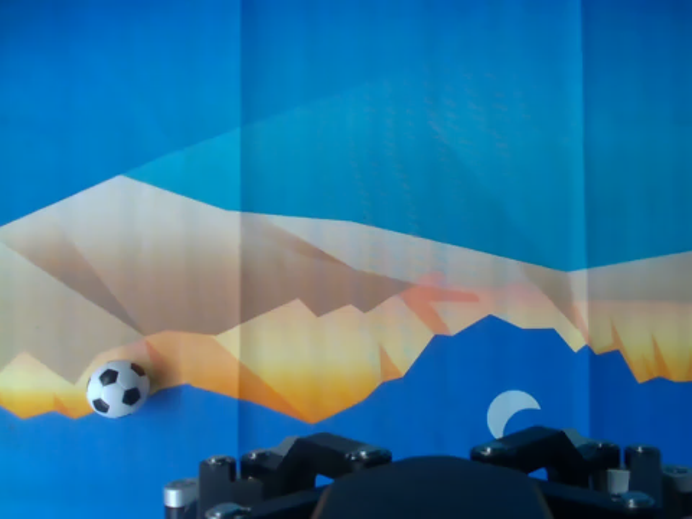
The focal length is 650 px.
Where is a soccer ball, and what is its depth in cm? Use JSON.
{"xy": [118, 381], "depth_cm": 39.8}
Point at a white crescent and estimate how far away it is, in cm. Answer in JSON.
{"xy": [513, 401], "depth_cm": 43.1}
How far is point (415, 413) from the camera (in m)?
0.431
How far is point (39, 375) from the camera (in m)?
0.426
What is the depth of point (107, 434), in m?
0.427
